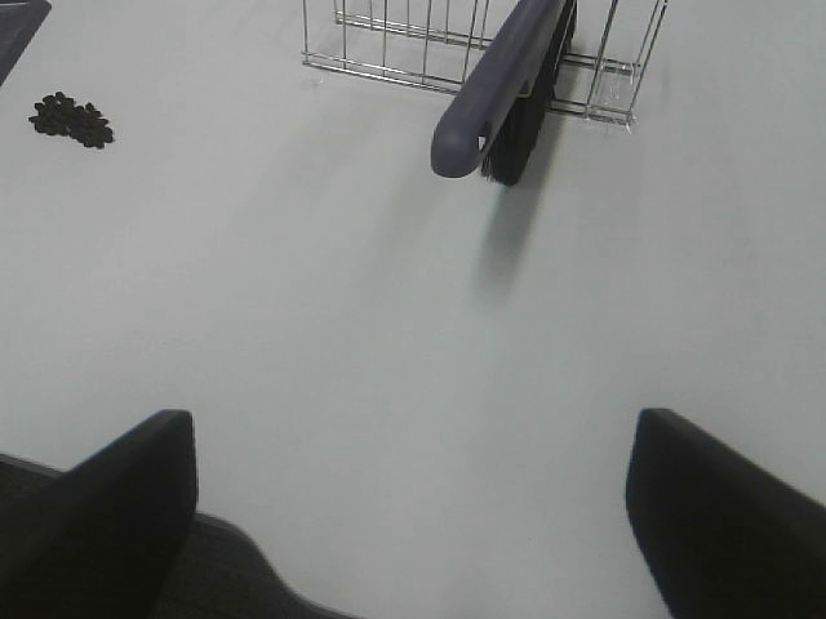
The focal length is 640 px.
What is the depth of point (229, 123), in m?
0.533
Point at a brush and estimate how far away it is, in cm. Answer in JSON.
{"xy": [497, 84], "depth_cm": 35.7}
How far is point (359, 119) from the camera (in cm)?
54.4
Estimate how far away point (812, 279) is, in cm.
45.6
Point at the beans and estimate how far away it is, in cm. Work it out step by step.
Location: (71, 119)
Endpoints: (34, 108), (112, 131)
Apparent span = sqrt((112 - 34)^2 + (131 - 108)^2) = 81 px
Real span ≈ 6.8 cm
Depth = focal length * real span / apparent span = 640 * 6.8 / 81 = 53.7 cm
